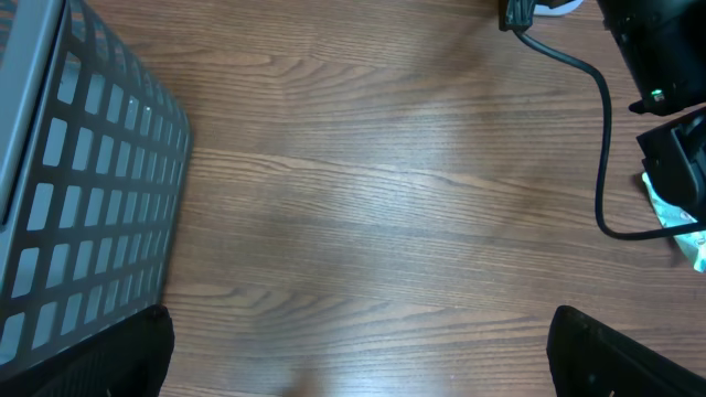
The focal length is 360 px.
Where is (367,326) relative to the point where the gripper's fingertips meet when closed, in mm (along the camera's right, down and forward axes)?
(17, 119, 334)

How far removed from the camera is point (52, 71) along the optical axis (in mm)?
176

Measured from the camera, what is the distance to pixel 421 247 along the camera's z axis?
435 mm

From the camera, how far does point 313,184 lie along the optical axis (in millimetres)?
435

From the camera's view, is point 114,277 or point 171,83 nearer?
point 114,277

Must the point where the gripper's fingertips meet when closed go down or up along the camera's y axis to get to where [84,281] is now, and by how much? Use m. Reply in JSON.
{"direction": "down", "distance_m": 0.024}

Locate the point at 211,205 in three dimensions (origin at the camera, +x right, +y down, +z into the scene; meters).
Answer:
(-0.172, 0.007, 0.431)

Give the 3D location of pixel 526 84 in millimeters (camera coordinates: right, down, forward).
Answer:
(217, -145, 447)

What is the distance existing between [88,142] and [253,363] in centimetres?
31.0

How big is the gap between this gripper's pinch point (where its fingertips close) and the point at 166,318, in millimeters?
48

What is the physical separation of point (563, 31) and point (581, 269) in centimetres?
30.1

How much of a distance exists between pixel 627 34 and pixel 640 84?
3.6cm

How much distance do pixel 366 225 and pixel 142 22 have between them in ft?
1.225

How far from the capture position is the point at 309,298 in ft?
1.408

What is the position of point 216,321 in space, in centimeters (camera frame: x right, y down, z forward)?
(-16.4, 14.5, 42.5)

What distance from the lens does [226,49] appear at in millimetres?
440

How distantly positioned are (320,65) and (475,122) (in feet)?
0.673

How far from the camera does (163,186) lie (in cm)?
36.0

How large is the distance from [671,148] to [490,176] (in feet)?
0.699

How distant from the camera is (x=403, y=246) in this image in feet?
1.425

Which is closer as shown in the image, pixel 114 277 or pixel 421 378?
pixel 114 277

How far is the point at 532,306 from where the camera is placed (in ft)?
1.427

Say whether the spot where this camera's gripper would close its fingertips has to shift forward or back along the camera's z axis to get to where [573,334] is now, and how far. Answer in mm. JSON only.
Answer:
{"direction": "back", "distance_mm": 18}

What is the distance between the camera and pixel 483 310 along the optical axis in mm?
433

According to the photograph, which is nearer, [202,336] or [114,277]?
[114,277]
